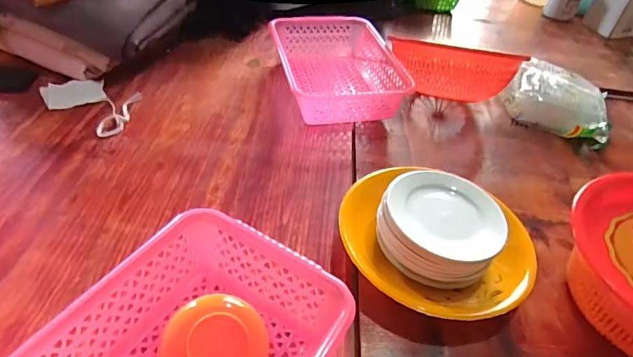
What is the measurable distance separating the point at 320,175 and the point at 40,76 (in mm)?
562

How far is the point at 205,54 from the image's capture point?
3.010ft

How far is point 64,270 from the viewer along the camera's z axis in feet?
1.643

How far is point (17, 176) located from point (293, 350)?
0.452 metres

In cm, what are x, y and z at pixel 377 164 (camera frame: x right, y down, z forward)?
(10.2, -2.4, 72.9)

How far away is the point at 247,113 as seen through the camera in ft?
2.496

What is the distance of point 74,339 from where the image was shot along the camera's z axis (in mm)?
392

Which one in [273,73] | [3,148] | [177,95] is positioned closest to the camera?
[3,148]

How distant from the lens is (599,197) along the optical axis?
1.741 ft

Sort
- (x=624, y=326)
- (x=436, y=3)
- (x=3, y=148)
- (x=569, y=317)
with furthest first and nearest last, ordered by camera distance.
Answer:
(x=436, y=3) → (x=3, y=148) → (x=569, y=317) → (x=624, y=326)

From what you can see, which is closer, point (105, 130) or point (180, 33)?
point (105, 130)

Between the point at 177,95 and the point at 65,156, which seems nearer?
the point at 65,156

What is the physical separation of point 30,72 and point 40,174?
1.017ft

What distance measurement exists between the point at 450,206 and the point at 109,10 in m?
0.691

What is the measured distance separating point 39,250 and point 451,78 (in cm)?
65.4

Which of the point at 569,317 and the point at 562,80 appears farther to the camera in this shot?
the point at 562,80

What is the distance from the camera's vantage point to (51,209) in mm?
562

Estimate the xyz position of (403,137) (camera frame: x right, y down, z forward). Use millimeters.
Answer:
(157, -74, 777)

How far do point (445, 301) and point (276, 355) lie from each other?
0.205 m

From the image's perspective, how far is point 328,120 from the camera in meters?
0.754

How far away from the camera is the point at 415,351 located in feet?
1.554

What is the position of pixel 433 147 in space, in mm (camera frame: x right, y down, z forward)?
(224, -60, 829)

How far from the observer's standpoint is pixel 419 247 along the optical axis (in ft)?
1.628
